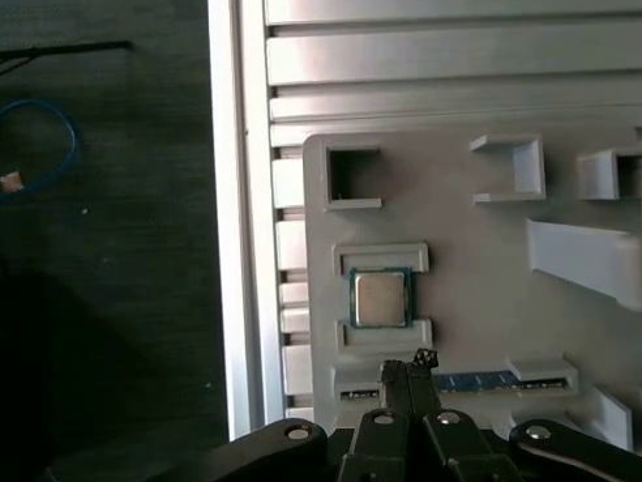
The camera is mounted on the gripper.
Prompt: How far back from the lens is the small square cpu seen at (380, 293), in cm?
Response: 31.4 cm.

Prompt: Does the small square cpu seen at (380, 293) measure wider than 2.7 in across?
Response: No.

